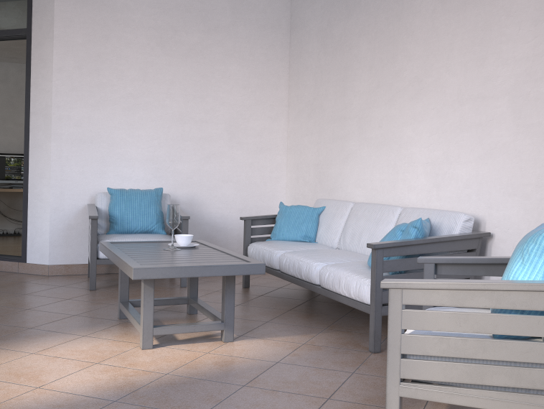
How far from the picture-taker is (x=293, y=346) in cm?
358

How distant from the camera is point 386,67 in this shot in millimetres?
4843

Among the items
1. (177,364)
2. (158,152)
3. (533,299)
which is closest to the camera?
(533,299)

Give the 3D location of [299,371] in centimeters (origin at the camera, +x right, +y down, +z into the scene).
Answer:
(14, 81, 314)

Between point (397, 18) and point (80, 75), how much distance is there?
9.53ft

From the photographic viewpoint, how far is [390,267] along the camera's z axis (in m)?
3.48

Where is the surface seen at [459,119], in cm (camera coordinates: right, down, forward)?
(121, -55, 404)

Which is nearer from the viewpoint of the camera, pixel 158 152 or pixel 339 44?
pixel 339 44

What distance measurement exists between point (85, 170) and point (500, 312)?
4.49 metres

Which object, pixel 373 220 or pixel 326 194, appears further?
pixel 326 194

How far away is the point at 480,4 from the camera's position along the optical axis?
12.6ft

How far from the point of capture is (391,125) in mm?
4776

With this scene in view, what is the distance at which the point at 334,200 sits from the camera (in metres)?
5.23

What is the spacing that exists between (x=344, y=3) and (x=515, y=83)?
2.31 meters

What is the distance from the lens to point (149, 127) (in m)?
6.07

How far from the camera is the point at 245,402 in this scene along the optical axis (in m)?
2.70

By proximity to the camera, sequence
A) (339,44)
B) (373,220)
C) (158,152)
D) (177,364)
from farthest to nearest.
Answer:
1. (158,152)
2. (339,44)
3. (373,220)
4. (177,364)

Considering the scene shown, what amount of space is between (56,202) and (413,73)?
3.34m

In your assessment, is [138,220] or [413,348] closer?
[413,348]

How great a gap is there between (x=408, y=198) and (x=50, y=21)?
3556 millimetres

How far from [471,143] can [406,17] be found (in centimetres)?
122

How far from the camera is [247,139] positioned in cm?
645

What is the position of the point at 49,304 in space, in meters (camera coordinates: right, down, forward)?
(-1.57, 0.70, 4.60)
